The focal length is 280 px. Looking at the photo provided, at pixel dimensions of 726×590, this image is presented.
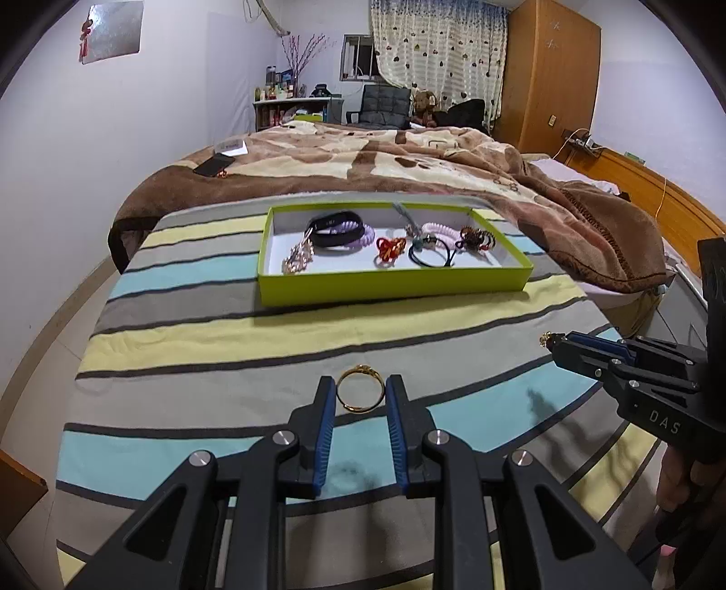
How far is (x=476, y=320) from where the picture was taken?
0.776 feet

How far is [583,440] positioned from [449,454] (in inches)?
7.03

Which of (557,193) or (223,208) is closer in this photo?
(223,208)

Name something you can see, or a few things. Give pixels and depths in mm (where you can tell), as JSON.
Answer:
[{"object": "lime-green tray", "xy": [389, 285], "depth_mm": 235}, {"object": "gold ring", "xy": [360, 394]}, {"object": "striped cloth", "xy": [254, 331], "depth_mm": 210}, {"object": "brown blanket", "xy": [408, 159], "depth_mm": 868}, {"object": "phone", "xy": [213, 164], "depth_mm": 703}]

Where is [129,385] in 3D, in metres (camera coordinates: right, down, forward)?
(-0.176, 0.056, 0.155)

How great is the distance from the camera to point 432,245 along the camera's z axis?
0.32 meters

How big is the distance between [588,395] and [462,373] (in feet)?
0.43

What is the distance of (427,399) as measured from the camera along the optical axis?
17.8 cm

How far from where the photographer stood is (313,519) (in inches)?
4.57

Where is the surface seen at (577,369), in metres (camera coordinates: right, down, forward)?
(0.141, 0.037, 0.136)

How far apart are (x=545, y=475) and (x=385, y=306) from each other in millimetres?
196

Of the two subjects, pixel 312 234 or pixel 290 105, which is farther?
pixel 290 105

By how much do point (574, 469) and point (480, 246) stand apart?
27.3 centimetres

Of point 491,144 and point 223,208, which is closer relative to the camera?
point 223,208

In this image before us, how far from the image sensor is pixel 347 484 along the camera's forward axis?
0.437ft

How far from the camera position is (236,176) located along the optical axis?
675 mm

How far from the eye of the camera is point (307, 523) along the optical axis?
0.11m

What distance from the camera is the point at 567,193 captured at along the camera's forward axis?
0.77 metres
